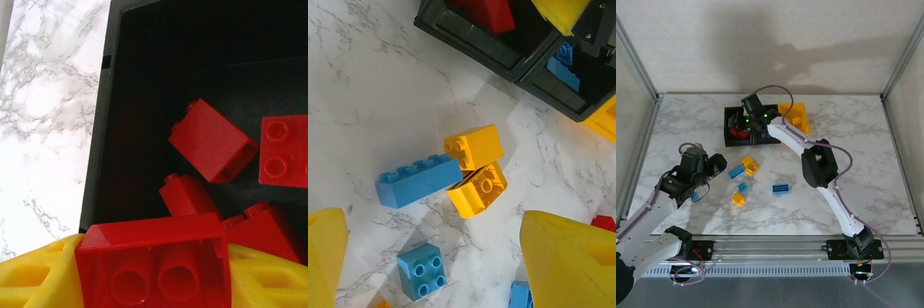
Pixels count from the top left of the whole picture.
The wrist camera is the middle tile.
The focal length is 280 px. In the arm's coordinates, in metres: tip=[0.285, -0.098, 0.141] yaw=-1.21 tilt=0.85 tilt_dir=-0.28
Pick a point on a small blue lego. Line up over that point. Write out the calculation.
Small blue lego: at (421, 271)
Spot straight below the gripper: (334, 195)
Offset right in the image ~ 0.063 m
Offset up in the image ~ -0.059 m
Image right, in the arm's axes = (cos(yaw), sin(yaw)) = (cos(-1.21), sin(-1.21)) = (0.353, -0.936)
Image up, in the arm's axes = (-sin(yaw), cos(yaw)) = (0.936, 0.353)
Move = offset right * image right + offset up * image up = 0.063 * (0.353, -0.936) + (-0.059) * (0.936, 0.353) = (-0.033, -0.080) m
Target = tip + move = (0.285, -0.098) + (-0.033, -0.080) = (0.252, -0.178) m
Length of the move = sqrt((-0.033)**2 + (-0.080)**2) = 0.087 m
Already lined up (within 0.02 m)? 0.087 >= 0.02, so no
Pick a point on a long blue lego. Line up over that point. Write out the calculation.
Long blue lego: at (418, 181)
Spot straight below the gripper: (334, 195)
Offset right in the image ~ 0.053 m
Offset up in the image ~ 0.011 m
Image right, in the arm's axes = (cos(yaw), sin(yaw)) = (cos(-1.21), sin(-1.21)) = (0.353, -0.936)
Image up, in the arm's axes = (-sin(yaw), cos(yaw)) = (0.936, 0.353)
Move = offset right * image right + offset up * image up = 0.053 * (0.353, -0.936) + 0.011 * (0.936, 0.353) = (0.029, -0.046) m
Target = tip + move = (0.285, -0.098) + (0.029, -0.046) = (0.314, -0.144) m
Length of the move = sqrt(0.029**2 + (-0.046)**2) = 0.054 m
Already lined up (within 0.02 m)? 0.054 >= 0.02, so no
